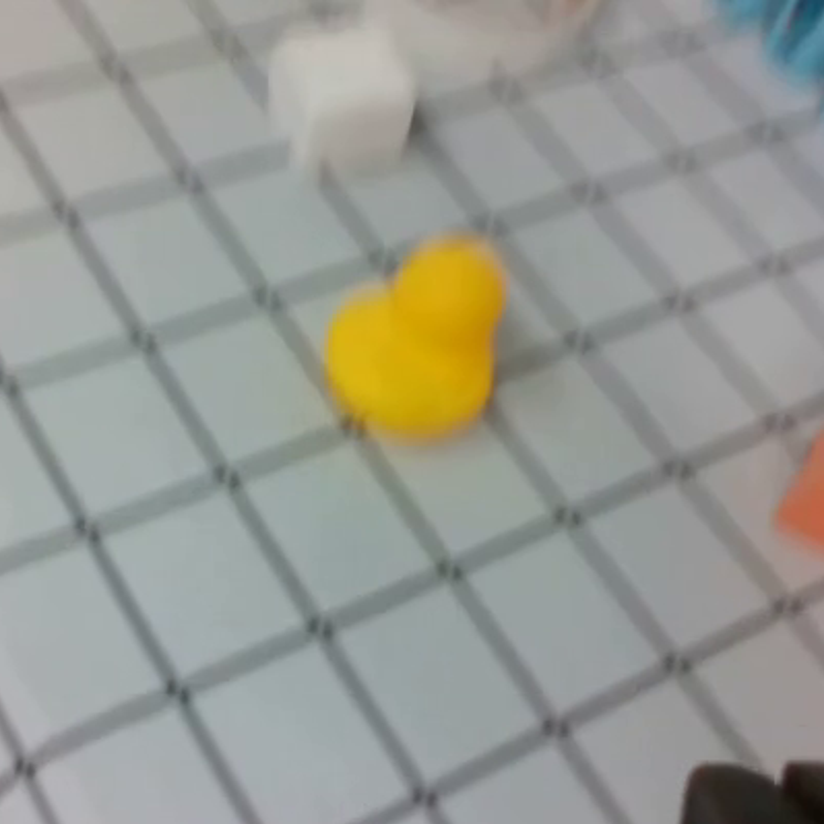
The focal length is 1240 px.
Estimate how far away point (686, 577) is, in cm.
41.0
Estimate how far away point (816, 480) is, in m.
0.405
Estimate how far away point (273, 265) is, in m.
0.438
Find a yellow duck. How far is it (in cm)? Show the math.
Position in the image: (409, 350)
Edges: (399, 435), (427, 243)
Apparent size = √((427 − 399)² + (435 − 243)²) = 194 px
Physical size ≈ 6.2 cm
Depth = focal length × physical size / apparent size = 1240 × 6.2 / 194 = 39.6 cm
